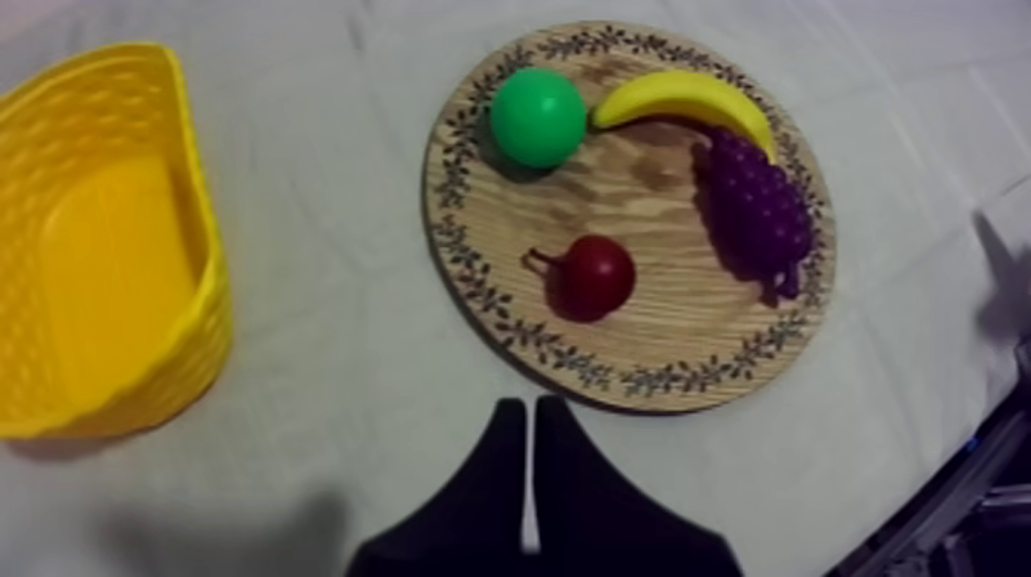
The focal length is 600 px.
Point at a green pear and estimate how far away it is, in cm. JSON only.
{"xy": [537, 117], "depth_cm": 37.2}
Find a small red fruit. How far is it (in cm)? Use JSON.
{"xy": [596, 276], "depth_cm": 35.6}
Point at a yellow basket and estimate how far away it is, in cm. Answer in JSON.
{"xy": [106, 292], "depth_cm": 34.6}
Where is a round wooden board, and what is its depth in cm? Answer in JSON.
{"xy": [660, 330], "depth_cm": 39.2}
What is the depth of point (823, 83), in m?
0.505
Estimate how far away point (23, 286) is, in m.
0.312
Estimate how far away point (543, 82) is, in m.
0.373
